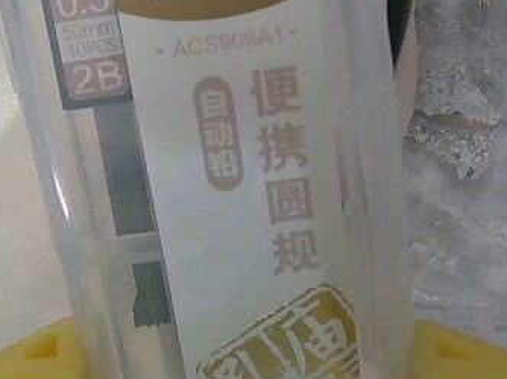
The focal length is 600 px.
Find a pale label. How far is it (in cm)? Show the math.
Pixel: (219, 12)
Opposite edges: (159, 230), (340, 198)
Size in pixels = sqrt((340 - 159)^2 + (230 - 198)^2) = 184 px
True size: about 2.2 cm
Distance = focal length * true size / size in pixels = 600 * 2.2 / 184 = 7.2 cm
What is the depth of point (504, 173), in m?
0.191
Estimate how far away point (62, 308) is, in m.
0.231
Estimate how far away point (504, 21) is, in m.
0.189
